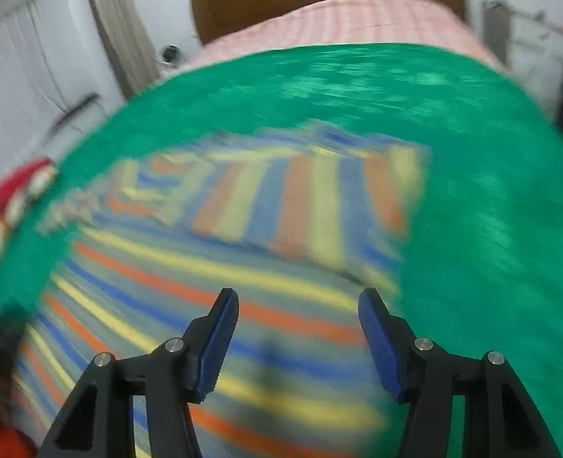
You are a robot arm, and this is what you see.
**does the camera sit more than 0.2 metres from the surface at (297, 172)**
yep

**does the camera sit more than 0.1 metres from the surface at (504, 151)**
yep

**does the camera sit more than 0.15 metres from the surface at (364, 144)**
yep

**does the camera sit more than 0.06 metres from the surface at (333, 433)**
yep

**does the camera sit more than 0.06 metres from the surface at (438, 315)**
yep

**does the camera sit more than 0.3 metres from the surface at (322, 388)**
nope

